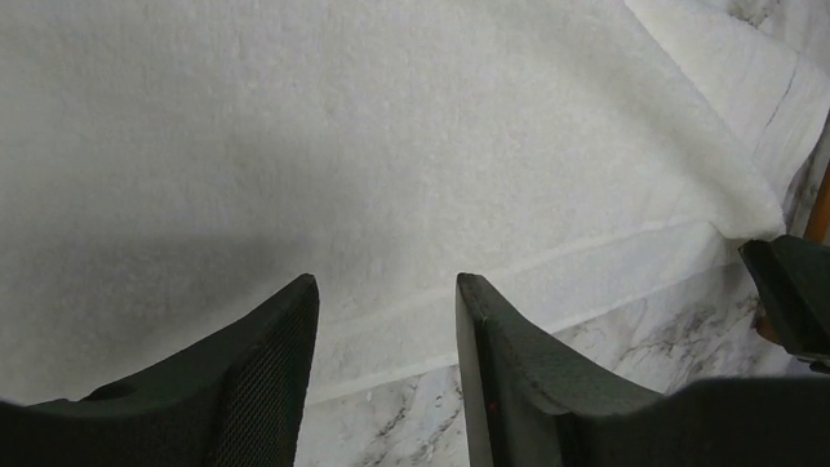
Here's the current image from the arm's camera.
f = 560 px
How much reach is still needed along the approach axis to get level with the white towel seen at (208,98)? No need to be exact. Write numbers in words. two centimetres
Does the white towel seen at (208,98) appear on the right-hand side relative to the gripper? no
